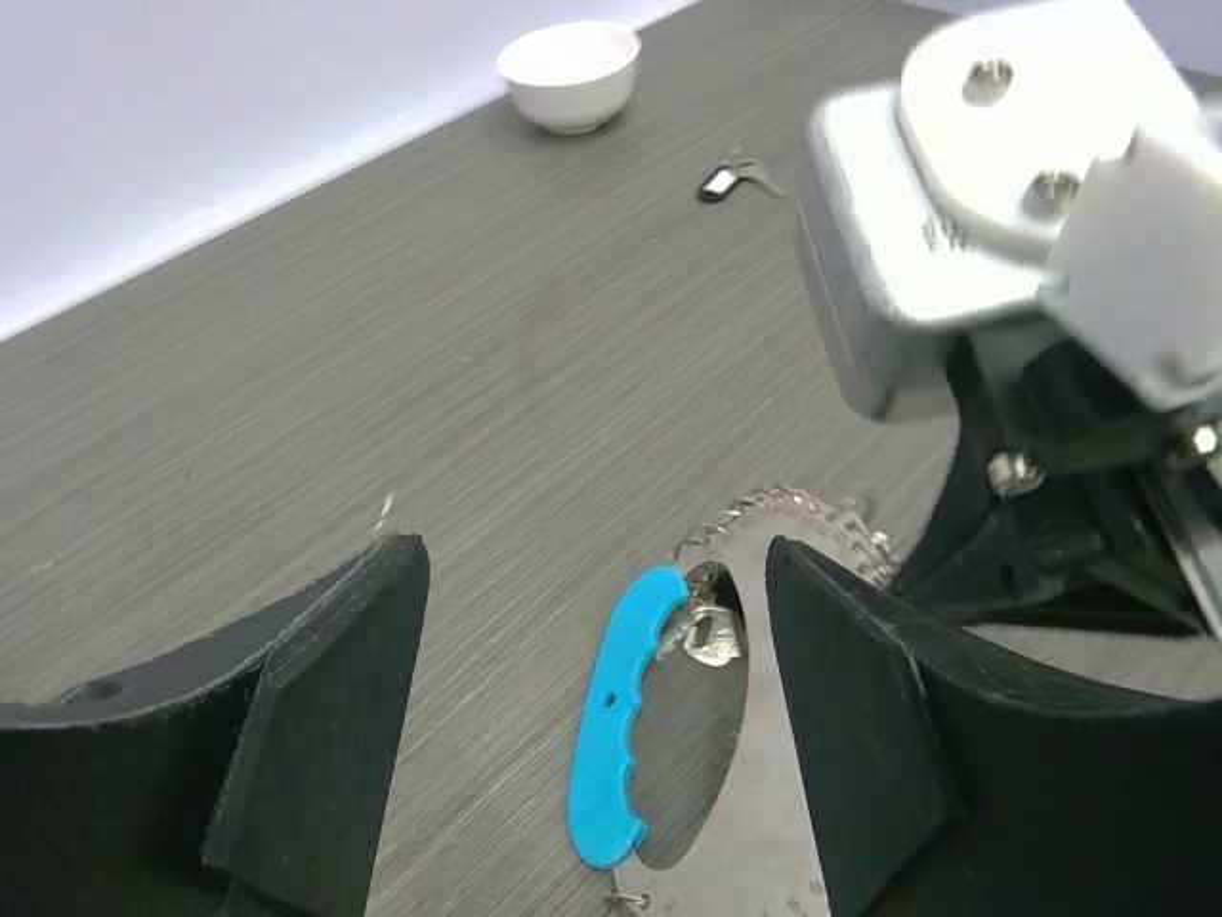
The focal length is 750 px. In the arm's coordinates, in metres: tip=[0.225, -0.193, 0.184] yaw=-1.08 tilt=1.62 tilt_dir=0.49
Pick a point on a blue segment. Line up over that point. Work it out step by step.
Blue segment: pixel (604, 826)
Where the gripper would land: (656, 819)
Gap right in the picture: about -0.019 m
Gap up in the picture: about -0.004 m
Picture right, in the arm's axes = (cos(yaw), sin(yaw)) = (cos(-1.08), sin(-1.08)) = (0.471, -0.882)
Picture up, in the arm's axes = (-sin(yaw), cos(yaw)) = (0.882, 0.471)
Move = gap right * picture right + gap up * picture up = -0.019 * (0.471, -0.882) + (-0.004) * (0.882, 0.471) = (-0.012, 0.015) m
Goal = tip + move = (0.225, -0.193) + (-0.012, 0.015) = (0.213, -0.178) m
Length of the move = sqrt((-0.012)^2 + 0.015^2) = 0.019 m
Already lined up (within 0.02 m)? 0.019 < 0.02, so yes
